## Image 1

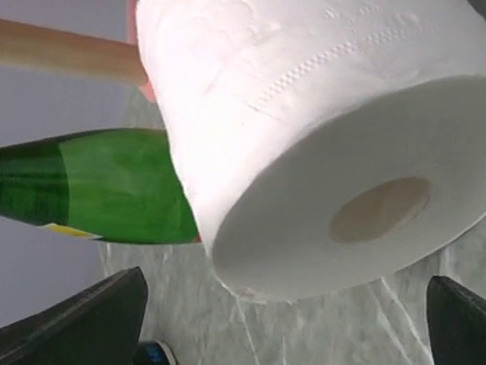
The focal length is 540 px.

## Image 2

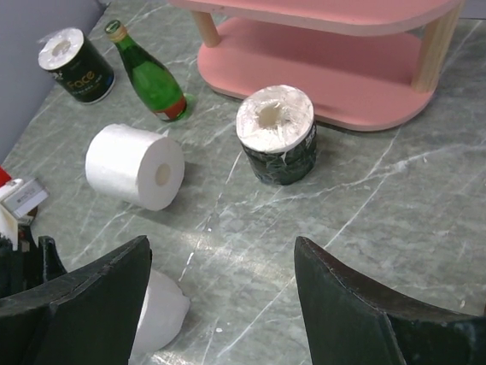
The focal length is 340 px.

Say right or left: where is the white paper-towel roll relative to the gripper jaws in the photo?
left

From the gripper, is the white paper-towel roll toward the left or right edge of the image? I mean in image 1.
right

